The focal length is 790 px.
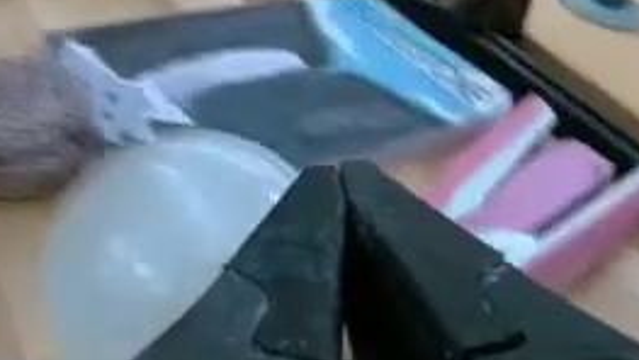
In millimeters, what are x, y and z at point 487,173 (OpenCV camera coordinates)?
(72, -4, 348)

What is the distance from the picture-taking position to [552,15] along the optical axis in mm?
559

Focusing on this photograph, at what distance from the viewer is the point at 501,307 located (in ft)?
0.226

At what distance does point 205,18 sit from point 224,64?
0.160ft

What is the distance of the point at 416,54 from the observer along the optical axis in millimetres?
448

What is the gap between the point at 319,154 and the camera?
14.67 inches

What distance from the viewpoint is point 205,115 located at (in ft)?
1.243

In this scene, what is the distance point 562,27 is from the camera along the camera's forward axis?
54.8 centimetres

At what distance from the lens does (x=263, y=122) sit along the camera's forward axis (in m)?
0.383

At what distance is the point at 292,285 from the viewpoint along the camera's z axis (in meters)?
0.072

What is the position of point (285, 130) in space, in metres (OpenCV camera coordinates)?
(-0.017, -0.025, 0.383)

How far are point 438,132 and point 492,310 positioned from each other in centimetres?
33.4

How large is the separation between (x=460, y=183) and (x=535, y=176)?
0.042 m

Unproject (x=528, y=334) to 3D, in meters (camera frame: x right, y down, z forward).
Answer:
(0.016, 0.012, 0.065)

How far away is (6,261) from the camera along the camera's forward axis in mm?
301

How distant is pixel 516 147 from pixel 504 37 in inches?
6.11

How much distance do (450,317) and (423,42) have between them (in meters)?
0.407
